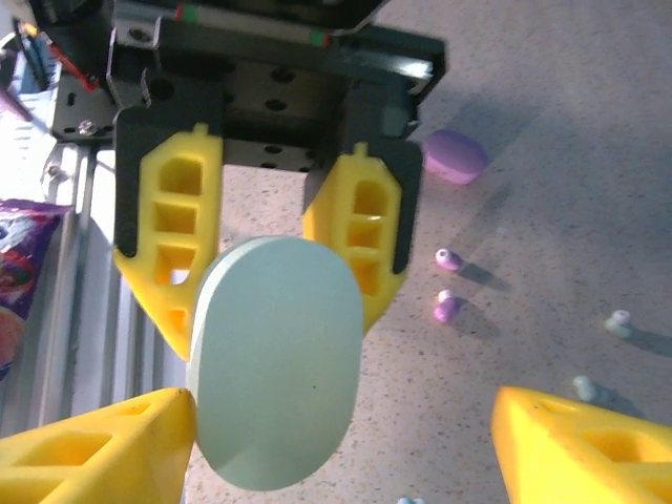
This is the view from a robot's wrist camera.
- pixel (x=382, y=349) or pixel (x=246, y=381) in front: pixel (x=246, y=381)
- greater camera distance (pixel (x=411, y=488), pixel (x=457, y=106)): pixel (x=457, y=106)
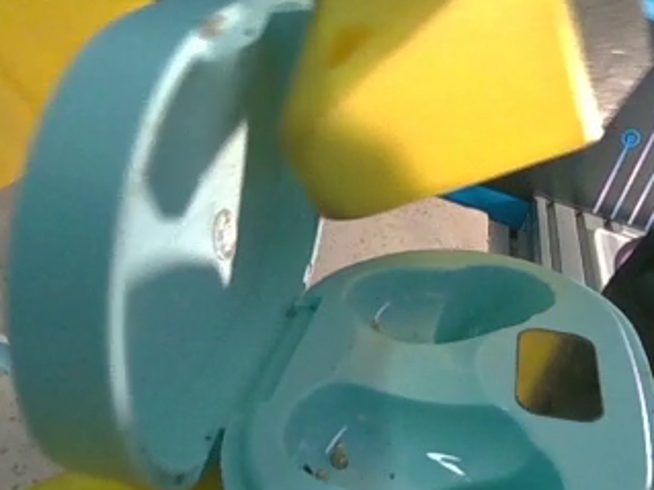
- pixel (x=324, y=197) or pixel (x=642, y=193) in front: pixel (x=324, y=197)
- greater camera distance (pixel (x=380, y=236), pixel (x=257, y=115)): pixel (x=380, y=236)
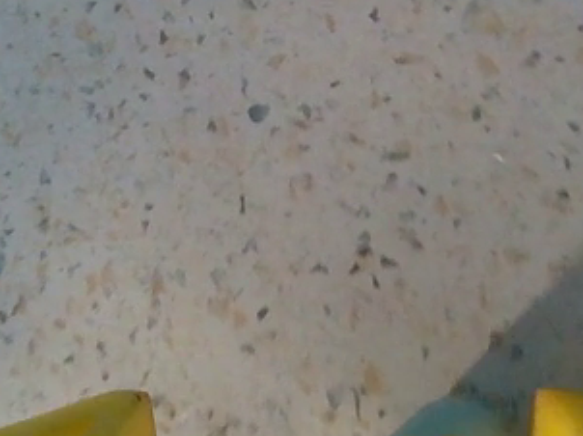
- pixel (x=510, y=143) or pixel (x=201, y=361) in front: pixel (x=510, y=143)
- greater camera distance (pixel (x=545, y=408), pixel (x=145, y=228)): pixel (x=145, y=228)
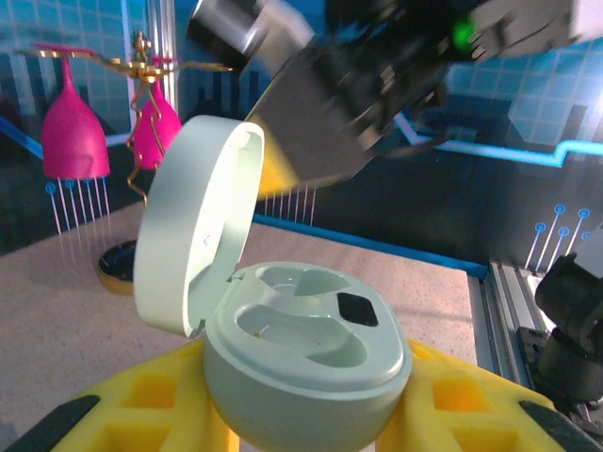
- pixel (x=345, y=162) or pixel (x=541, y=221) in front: pixel (x=345, y=162)
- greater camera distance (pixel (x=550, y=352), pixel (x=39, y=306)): pixel (x=39, y=306)
